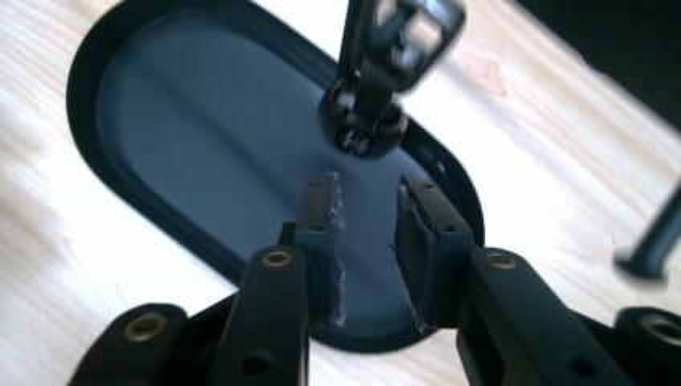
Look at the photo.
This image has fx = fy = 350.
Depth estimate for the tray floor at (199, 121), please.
It's about 249 mm away.
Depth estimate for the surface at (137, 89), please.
It's roughly 247 mm from the lens.
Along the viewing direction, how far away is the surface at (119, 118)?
The depth is 245 mm.
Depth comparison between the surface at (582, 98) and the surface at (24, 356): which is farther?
The surface at (582, 98) sits farther back.
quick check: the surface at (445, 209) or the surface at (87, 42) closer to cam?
It's the surface at (445, 209).
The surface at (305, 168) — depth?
Roughly 253 mm.
